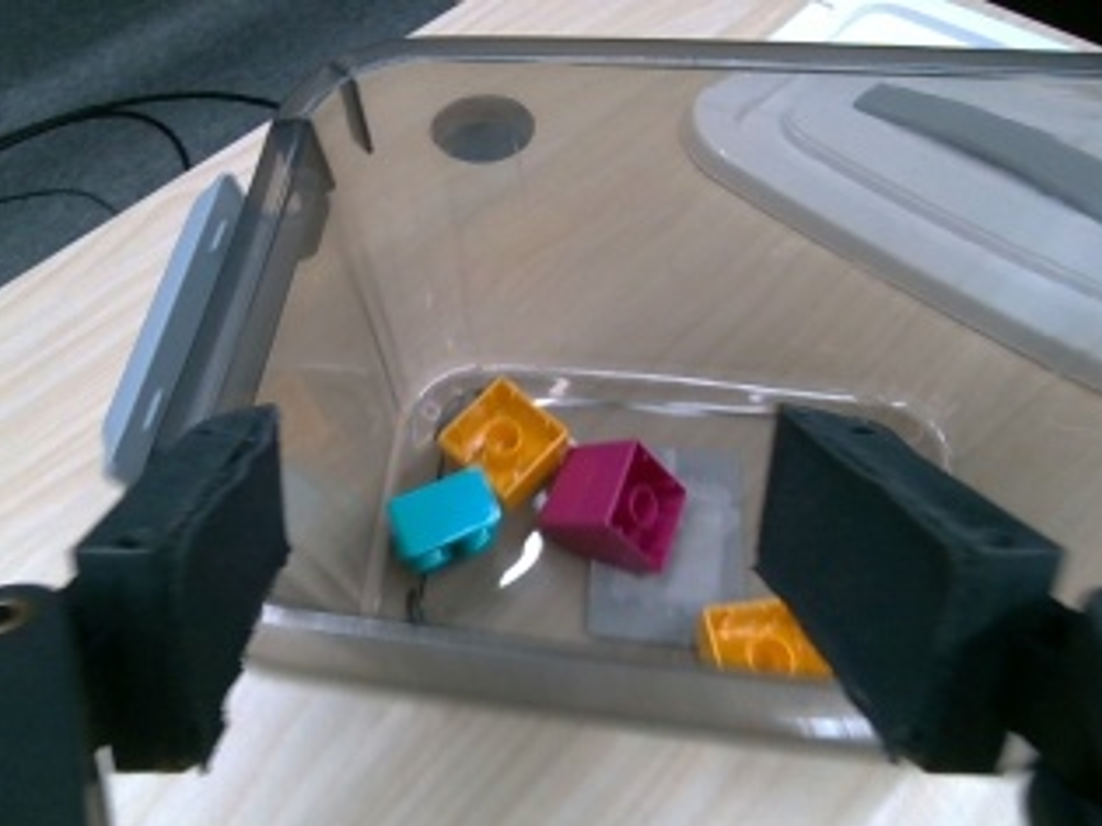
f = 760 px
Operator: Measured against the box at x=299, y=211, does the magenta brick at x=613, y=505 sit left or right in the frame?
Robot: right
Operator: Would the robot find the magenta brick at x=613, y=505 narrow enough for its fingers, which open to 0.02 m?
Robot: no
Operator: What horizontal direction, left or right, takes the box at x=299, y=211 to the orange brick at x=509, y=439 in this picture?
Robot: right
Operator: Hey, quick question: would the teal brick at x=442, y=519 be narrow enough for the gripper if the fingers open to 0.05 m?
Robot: yes
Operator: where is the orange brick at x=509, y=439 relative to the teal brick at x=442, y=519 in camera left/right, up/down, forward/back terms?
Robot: 0.022 m right; 0.025 m up; 0.017 m forward
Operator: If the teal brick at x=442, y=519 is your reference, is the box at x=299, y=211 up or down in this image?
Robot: up
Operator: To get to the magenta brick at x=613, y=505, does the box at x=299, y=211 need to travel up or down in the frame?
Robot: down
